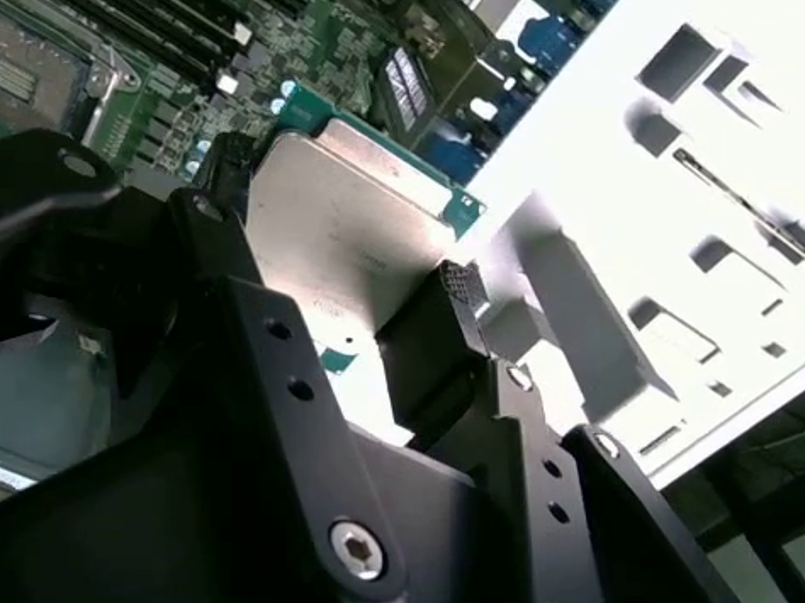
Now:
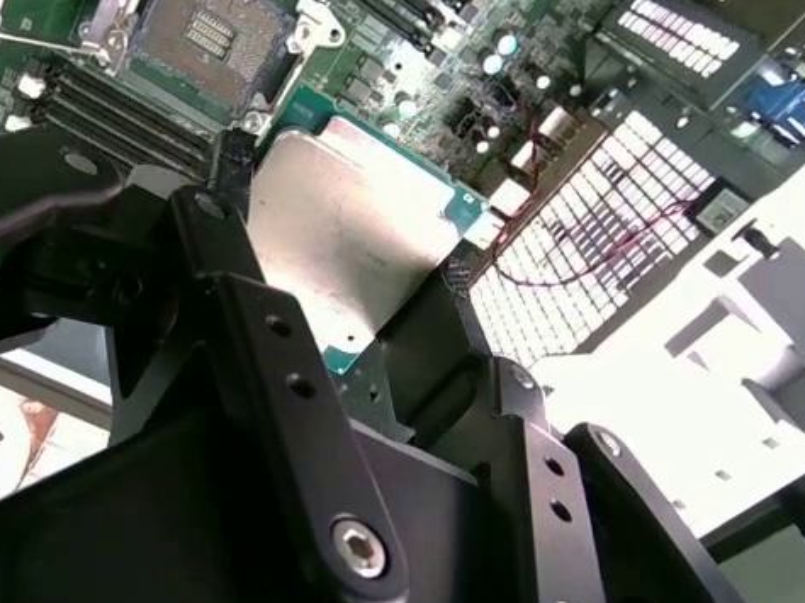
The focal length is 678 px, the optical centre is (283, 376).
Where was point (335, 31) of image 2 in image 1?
[131, 76]
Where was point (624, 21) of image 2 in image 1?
[389, 68]
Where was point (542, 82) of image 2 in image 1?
hidden
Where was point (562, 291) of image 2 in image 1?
hidden
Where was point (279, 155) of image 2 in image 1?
moved
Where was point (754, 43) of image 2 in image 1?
[436, 102]
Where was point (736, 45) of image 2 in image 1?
[427, 102]
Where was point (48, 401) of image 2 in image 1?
out of view
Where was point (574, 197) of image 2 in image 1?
hidden
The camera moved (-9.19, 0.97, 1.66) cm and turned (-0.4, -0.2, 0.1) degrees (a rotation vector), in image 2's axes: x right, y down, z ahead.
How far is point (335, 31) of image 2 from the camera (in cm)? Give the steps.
In image 1: (131, 76)
Lens distortion: small
Without the rotation = (131, 76) rotated by (0.4, 0.2, -0.1) degrees = (132, 71)
Parallax in x = 132 - 335 = -203 px
Pixels from centre = 132 - 283 = -151 px
Depth = (focal length × move right - pixels from centre × move ahead) / parallax = (678 × (-9.19) - (-151) × 1.66) / (-203) = (-6230.82 - (-250.66)) / (-203) = -5980.16 / (-203) = 29.5 cm
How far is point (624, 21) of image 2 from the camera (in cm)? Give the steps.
In image 1: (389, 68)
Lens distortion: small
Without the rotation = (389, 68) rotated by (0.4, 0.2, -0.1) degrees = (391, 62)
Parallax in x = 391 - 624 = -233 px
Pixels from centre = 391 - 283 = 108 px
Depth = (focal length × move right - pixels from centre × move ahead) / parallax = (678 × (-9.19) - 108 × 1.66) / (-233) = (-6230.82 - 179.28) / (-233) = -6410.1 / (-233) = 27.5 cm
